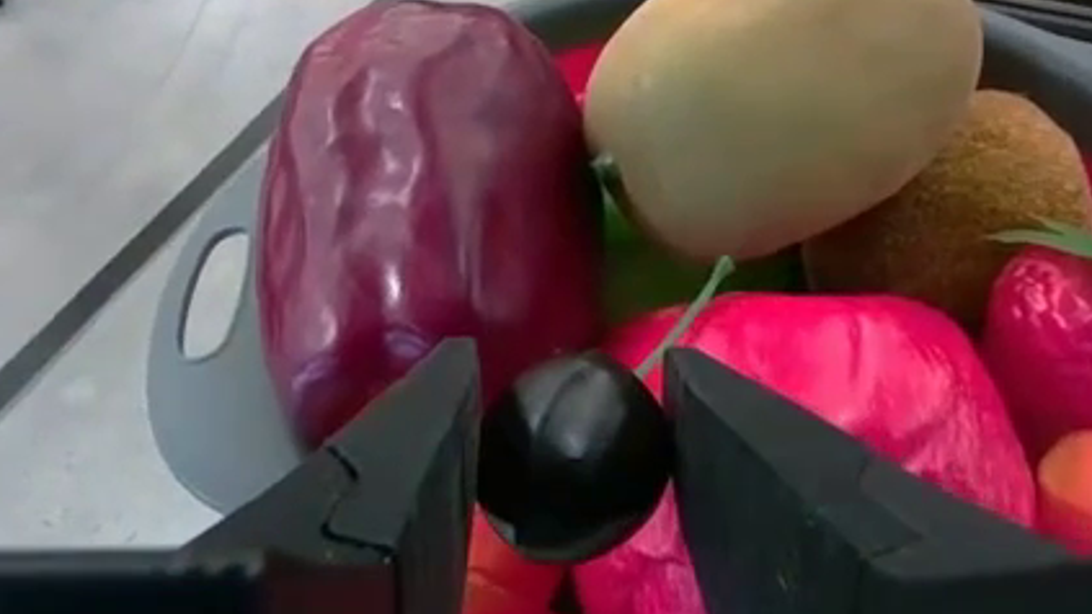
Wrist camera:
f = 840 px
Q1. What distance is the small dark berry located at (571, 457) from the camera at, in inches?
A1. 3.7in.

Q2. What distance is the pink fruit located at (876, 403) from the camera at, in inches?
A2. 4.5in.

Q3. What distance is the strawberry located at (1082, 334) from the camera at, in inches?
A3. 5.0in.

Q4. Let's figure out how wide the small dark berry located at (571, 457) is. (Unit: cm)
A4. 2.4cm.

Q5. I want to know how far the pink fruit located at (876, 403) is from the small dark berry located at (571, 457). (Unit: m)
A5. 0.048m.

